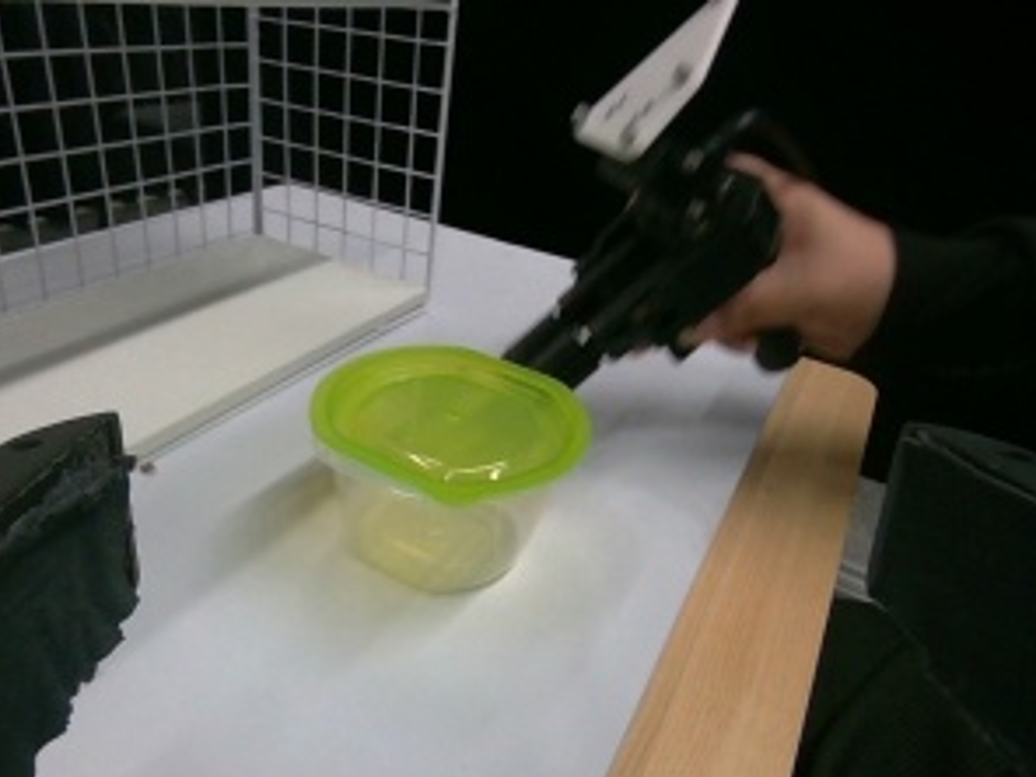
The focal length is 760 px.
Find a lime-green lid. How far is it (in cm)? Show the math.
Position in the image: (470, 428)
Edge pixels: (323, 381), (572, 464)
Apparent size = √((572 − 323)² + (464 − 381)²) = 262 px
Physical size ≈ 10.0 cm
Distance from the camera = focal length × physical size ÷ apparent size = 760 × 10.0 ÷ 262 = 29.0 cm
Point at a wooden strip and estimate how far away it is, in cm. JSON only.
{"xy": [701, 771], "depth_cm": 26.1}
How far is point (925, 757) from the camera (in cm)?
29.2
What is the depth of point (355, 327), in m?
0.46
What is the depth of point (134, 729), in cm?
22.9
